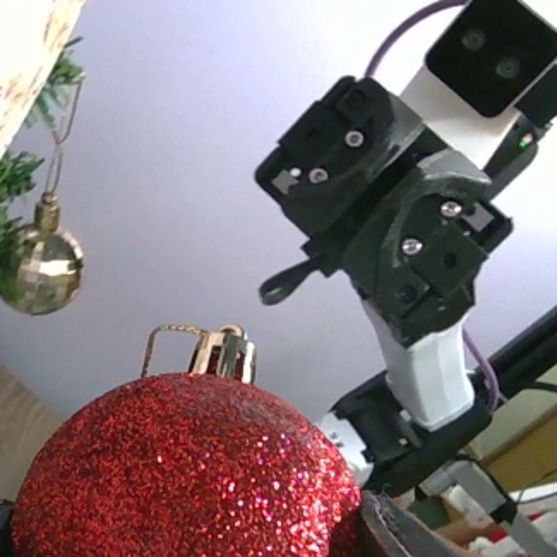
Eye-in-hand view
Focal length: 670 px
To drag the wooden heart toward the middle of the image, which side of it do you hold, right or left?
Right
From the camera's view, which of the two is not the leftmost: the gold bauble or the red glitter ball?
The red glitter ball
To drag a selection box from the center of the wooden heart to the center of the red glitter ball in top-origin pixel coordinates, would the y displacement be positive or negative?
Positive
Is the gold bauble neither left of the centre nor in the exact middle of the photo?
No
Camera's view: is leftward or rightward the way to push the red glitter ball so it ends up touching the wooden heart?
Leftward
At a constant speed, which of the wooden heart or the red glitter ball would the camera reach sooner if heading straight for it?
The red glitter ball
